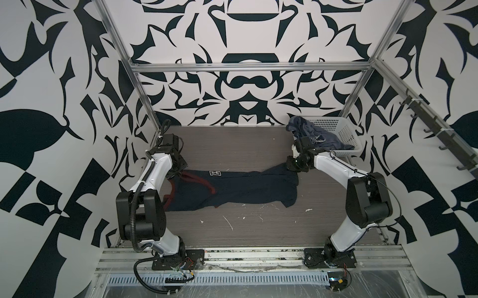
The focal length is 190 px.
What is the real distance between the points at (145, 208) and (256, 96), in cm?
86.7
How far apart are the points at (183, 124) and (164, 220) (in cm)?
85.7
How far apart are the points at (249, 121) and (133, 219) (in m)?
0.967
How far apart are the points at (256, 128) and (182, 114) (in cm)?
49.0
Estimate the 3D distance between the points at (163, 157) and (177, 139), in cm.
17.3
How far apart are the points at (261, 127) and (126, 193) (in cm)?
94.7
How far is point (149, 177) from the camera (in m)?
0.515
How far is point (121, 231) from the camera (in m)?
0.451
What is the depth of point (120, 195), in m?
0.450
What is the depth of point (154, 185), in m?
0.494
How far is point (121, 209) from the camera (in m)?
0.448
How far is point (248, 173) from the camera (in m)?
0.999
